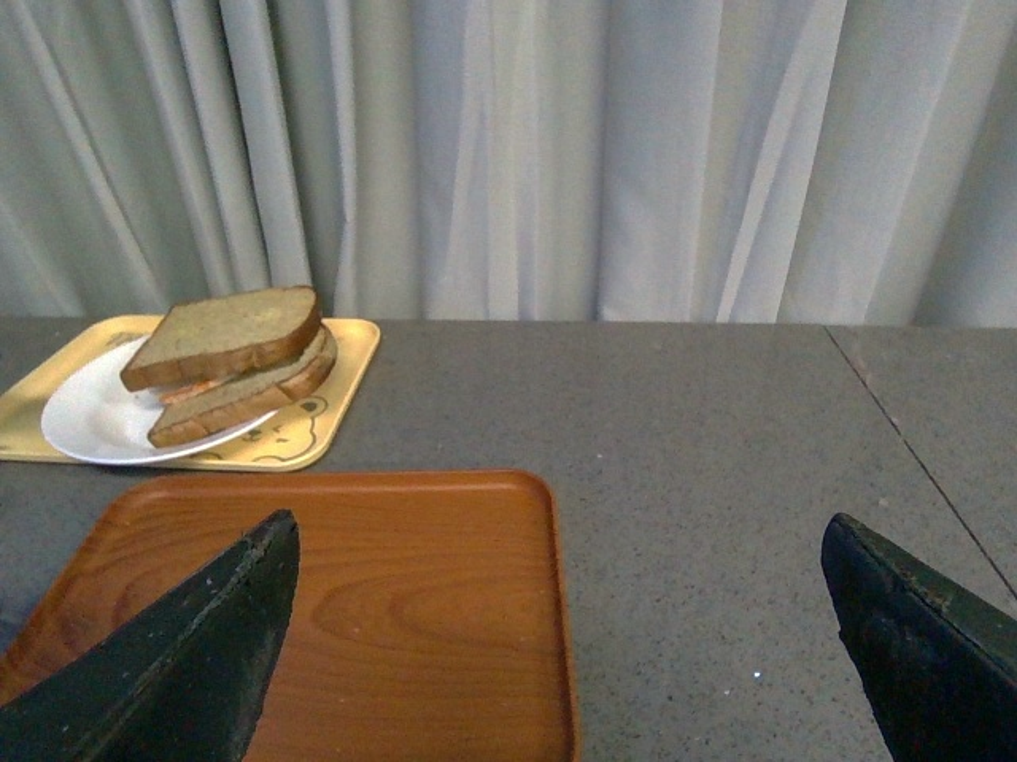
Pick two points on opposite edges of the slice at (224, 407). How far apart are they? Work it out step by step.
True size ≈ 15.0 cm
Edge pixels: (153, 444), (335, 350)
Size in pixels = √((335 - 153)² + (444 - 350)²) = 205 px
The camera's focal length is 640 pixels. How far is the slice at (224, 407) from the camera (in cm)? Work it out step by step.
Distance = focal length × true size / size in pixels = 640 × 15.0 / 205 = 46.8 cm
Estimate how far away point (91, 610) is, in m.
0.37
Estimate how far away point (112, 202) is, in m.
0.62
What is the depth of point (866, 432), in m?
0.51
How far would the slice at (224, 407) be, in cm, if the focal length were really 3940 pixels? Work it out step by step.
Distance = focal length × true size / size in pixels = 3940 × 15.0 / 205 = 288.3 cm
